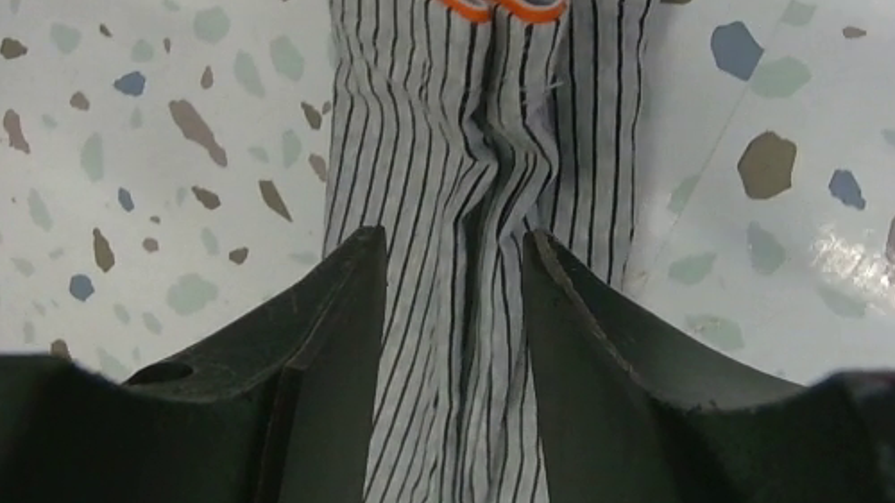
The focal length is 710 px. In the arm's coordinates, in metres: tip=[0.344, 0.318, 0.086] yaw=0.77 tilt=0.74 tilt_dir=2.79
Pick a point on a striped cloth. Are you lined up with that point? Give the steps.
Striped cloth: at (489, 9)
Where the gripper would land, going straight down: (509, 190)
Offset right in the image ≈ 0.001 m
Offset up in the image ≈ 0.047 m
Image right, in the arm's axes = (cos(yaw), sin(yaw)) = (cos(0.77), sin(0.77)) = (0.718, 0.696)
Image up, in the arm's axes = (-sin(yaw), cos(yaw)) = (-0.696, 0.718)
Move = offset right * image right + offset up * image up = 0.001 * (0.718, 0.696) + 0.047 * (-0.696, 0.718) = (-0.032, 0.034) m
Goal = tip + move = (0.344, 0.318) + (-0.032, 0.034) = (0.312, 0.352) m
Length of the move = sqrt((-0.032)^2 + 0.034^2) = 0.047 m
Lined up (within 0.02 m)? 0.047 >= 0.02, so no
